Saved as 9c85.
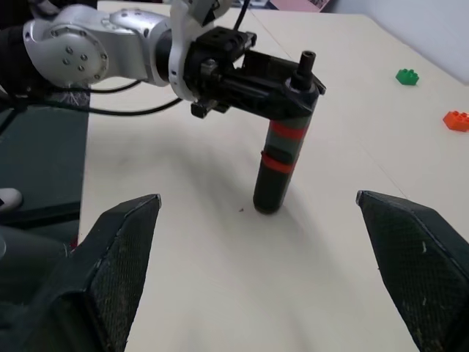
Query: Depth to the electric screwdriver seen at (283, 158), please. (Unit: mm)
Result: Maybe 248 millimeters.
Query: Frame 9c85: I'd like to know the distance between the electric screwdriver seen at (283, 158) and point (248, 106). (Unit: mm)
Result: I'd say 58 millimeters.
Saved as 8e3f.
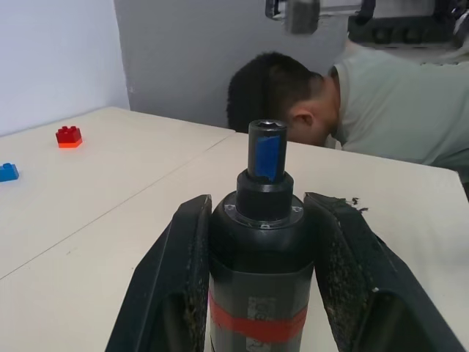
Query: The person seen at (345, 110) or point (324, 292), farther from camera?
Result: That's the person seen at (345, 110).
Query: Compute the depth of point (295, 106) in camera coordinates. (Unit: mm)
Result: Somewhere near 596 millimeters.
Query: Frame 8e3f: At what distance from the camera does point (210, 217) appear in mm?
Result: Roughly 88 millimeters from the viewpoint.
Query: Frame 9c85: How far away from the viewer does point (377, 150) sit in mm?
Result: 418 millimeters or so.
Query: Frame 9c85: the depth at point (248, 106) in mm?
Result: Estimated at 214 millimeters.
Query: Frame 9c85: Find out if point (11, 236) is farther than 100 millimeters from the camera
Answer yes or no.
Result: yes
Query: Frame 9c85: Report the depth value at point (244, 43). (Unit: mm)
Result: I'd say 224 millimeters.
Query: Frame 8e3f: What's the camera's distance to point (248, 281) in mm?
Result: About 80 millimeters.
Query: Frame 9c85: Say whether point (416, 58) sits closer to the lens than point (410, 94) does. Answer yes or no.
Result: no
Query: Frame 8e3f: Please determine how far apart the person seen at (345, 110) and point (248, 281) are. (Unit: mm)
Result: ~584 millimeters
